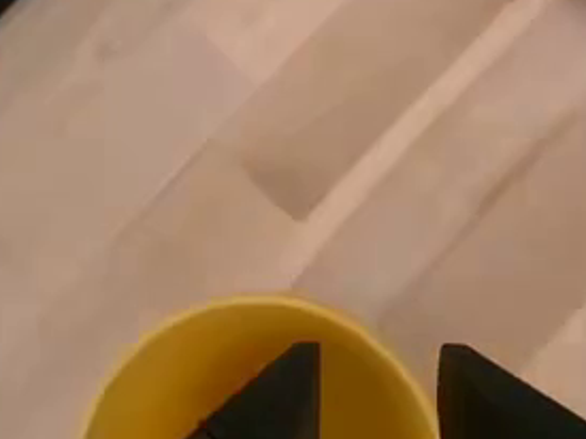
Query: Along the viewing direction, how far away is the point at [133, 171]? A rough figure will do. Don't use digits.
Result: Twenty-seven centimetres
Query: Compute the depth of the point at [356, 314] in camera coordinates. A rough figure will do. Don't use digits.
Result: Twenty-five centimetres
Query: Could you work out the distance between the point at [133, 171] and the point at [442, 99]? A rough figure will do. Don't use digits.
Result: Twelve centimetres
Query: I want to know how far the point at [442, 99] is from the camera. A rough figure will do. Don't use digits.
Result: Twenty-six centimetres
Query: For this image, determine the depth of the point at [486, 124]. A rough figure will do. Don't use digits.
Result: Twenty-six centimetres
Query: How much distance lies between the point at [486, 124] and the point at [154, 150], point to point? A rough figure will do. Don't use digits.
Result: Thirteen centimetres
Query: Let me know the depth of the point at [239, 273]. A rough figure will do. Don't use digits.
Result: Twenty-six centimetres
